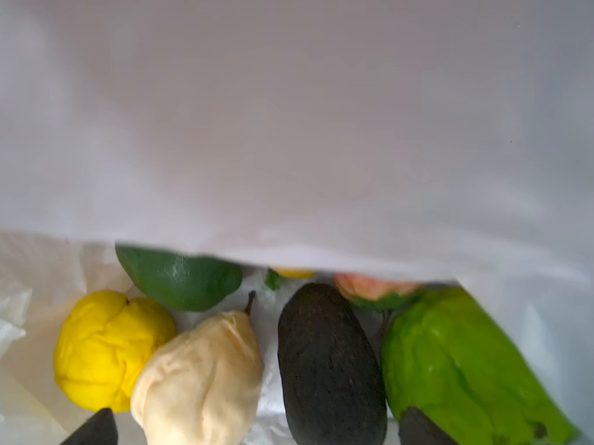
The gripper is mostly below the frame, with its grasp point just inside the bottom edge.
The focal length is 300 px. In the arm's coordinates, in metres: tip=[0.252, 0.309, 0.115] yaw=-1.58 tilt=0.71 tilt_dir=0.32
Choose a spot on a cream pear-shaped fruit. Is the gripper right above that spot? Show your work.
Cream pear-shaped fruit: at (200, 396)
Going straight down, the gripper lands at: (289, 392)
Gap right in the image ≈ -0.040 m
Gap up in the image ≈ -0.001 m
Image right, in the arm's axes = (cos(yaw), sin(yaw)) = (cos(-1.58), sin(-1.58)) = (-0.009, -1.000)
Image up, in the arm's axes = (-sin(yaw), cos(yaw)) = (1.000, -0.009)
Move = gap right × image right + gap up × image up = -0.040 × (-0.009, -1.000) + (-0.001) × (1.000, -0.009) = (-0.001, 0.040) m
Target = tip + move = (0.252, 0.309) + (-0.001, 0.040) = (0.251, 0.349) m
Distance to move = √((-0.001)² + 0.040²) = 0.040 m
Lined up (within 0.02 m)? 0.040 ≥ 0.02, so no
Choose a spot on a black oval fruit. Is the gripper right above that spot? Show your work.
Black oval fruit: at (331, 378)
Going straight down, the gripper lands at: (289, 392)
Gap right in the image ≈ 0.021 m
Gap up in the image ≈ 0.007 m
Image right, in the arm's axes = (cos(yaw), sin(yaw)) = (cos(-1.58), sin(-1.58)) = (-0.009, -1.000)
Image up, in the arm's axes = (-sin(yaw), cos(yaw)) = (1.000, -0.009)
Move = gap right × image right + gap up × image up = 0.021 × (-0.009, -1.000) + 0.007 × (1.000, -0.009) = (0.007, -0.021) m
Target = tip + move = (0.252, 0.309) + (0.007, -0.021) = (0.259, 0.288) m
Distance to move = √(0.007² + (-0.021)²) = 0.022 m
Lined up (within 0.02 m)? 0.022 ≥ 0.02, so no
